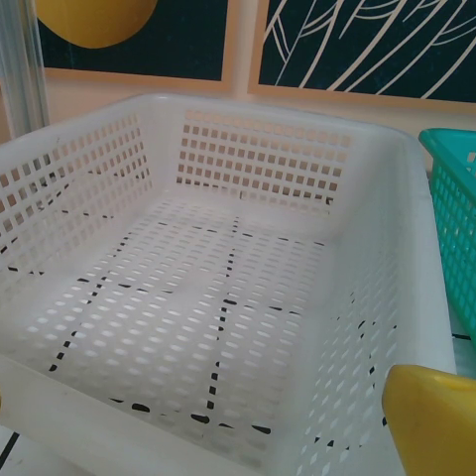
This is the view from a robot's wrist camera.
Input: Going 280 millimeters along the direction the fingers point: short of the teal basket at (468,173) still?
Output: No
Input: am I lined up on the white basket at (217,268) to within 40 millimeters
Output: No
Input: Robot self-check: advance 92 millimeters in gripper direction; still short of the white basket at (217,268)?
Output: Yes
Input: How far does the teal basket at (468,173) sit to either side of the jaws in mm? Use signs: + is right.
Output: 195
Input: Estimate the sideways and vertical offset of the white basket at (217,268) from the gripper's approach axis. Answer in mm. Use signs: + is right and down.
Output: (24, 93)
